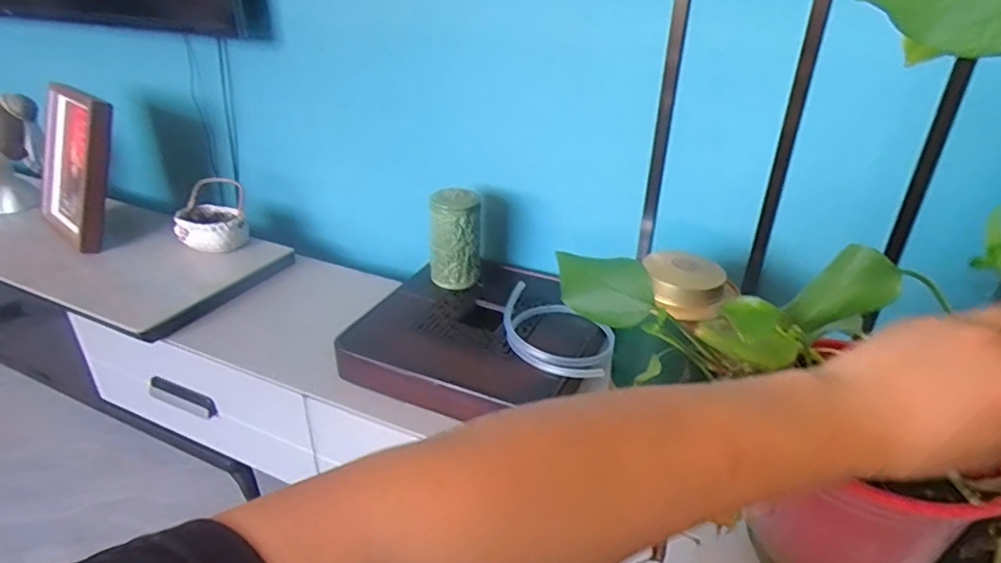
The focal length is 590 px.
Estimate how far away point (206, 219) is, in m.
1.173
